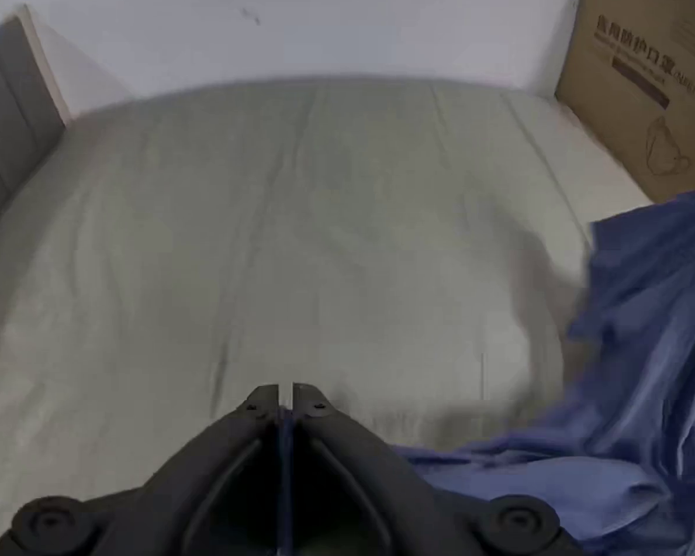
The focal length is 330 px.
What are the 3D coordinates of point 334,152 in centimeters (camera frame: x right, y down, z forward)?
(-1.7, -20.8, 53.0)

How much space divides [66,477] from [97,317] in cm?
19.7

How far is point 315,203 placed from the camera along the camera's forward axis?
0.46 meters

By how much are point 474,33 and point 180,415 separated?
1010 millimetres

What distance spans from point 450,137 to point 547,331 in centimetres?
40.2

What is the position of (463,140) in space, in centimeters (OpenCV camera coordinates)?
(23.3, -25.7, 58.7)

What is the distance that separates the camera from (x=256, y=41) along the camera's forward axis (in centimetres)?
64.2

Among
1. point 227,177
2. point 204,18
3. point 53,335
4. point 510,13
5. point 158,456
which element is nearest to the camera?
point 158,456

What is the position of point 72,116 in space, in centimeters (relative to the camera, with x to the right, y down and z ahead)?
(-77.1, -46.1, 64.3)

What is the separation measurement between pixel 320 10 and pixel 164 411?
0.83 meters

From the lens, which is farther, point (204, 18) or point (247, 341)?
point (204, 18)

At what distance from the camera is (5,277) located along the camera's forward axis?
0.33m

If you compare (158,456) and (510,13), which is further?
(510,13)

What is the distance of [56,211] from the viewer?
1.385 ft

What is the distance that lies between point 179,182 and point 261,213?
16.7 centimetres

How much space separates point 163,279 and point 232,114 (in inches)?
16.66

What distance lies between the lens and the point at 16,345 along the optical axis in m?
0.28

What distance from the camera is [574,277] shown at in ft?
1.35

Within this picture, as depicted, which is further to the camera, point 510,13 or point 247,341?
point 510,13

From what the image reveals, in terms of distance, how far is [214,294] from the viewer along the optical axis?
1.182 feet

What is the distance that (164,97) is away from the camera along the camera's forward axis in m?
0.67

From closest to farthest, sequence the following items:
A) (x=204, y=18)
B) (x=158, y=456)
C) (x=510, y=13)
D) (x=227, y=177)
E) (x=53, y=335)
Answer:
(x=158, y=456)
(x=53, y=335)
(x=227, y=177)
(x=204, y=18)
(x=510, y=13)

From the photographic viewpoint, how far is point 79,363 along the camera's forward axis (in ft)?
0.94
